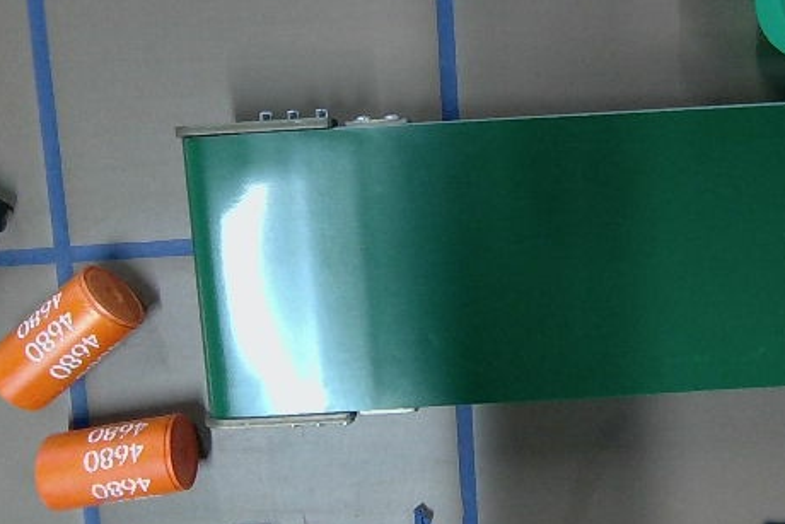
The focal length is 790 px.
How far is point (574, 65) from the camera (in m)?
0.47
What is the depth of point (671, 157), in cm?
40.3
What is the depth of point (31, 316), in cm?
44.9
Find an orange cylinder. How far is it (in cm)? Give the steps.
Position in the image: (93, 313)
Opposite edges: (36, 310), (87, 368)
Apparent size = sqrt((87 - 36)**2 + (368 - 310)**2) = 77 px
Physical size ~ 4.3 cm
Depth = focal length * physical size / apparent size = 790 * 4.3 / 77 = 44.1 cm
